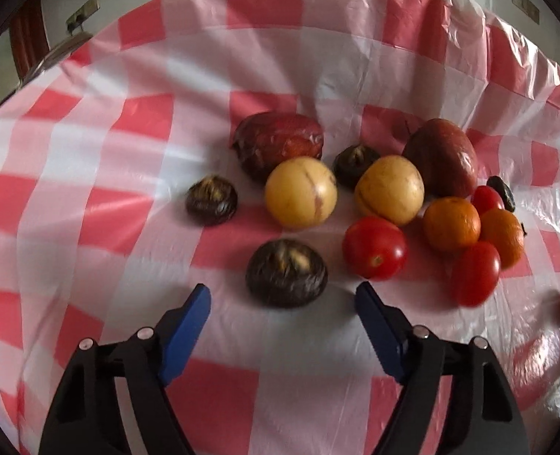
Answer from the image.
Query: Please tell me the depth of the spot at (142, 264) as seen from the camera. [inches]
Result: 5.5
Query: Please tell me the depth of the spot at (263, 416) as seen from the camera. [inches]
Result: 3.2
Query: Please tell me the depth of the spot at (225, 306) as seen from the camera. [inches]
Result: 4.7
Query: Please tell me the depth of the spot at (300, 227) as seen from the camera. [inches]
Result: 5.3
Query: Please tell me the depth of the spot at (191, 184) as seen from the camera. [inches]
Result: 7.1
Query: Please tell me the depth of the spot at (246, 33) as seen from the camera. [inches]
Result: 4.7
